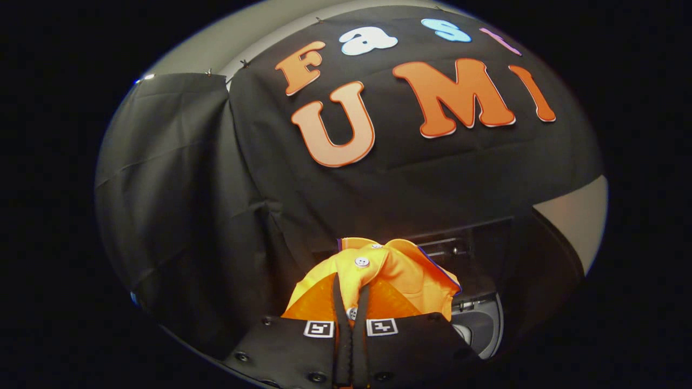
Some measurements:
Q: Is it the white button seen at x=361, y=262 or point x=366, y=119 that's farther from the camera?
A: Point x=366, y=119.
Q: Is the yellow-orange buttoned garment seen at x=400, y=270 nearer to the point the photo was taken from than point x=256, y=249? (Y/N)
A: Y.
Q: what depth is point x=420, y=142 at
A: Around 49.8 centimetres.
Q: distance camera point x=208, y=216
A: Around 53.1 centimetres.
